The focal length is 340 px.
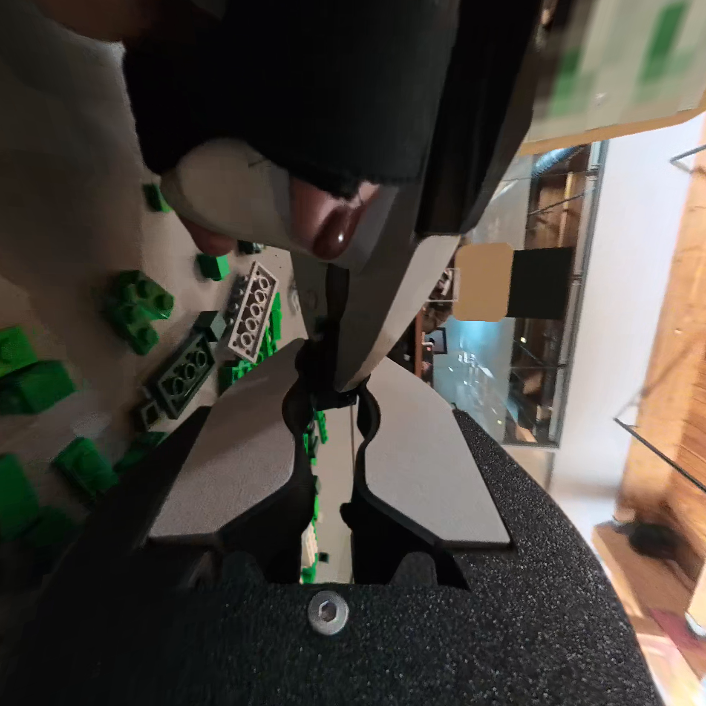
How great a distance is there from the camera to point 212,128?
0.063 m

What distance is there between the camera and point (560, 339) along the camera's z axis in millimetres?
3788

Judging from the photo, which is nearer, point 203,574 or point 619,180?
point 203,574

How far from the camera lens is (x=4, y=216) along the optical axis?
0.223 ft

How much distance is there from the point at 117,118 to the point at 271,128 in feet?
0.246

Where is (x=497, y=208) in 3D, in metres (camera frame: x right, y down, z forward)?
(1.448, -1.437, 3.677)

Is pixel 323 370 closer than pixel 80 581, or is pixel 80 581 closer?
pixel 80 581

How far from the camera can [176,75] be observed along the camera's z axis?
2.77 inches

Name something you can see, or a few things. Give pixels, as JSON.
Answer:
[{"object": "instruction sheet", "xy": [630, 55]}]

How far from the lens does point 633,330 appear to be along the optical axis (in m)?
3.523

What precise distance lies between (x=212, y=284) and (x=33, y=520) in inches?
3.92

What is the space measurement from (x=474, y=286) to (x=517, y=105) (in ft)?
5.446

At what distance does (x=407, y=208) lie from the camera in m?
0.077

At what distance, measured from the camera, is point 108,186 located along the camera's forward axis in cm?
9.4

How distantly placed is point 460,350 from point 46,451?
4096 mm

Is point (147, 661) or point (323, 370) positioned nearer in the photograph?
point (147, 661)

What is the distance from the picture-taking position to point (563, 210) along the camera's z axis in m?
3.712

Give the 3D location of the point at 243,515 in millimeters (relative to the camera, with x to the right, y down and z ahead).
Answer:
(-21, 32, 63)
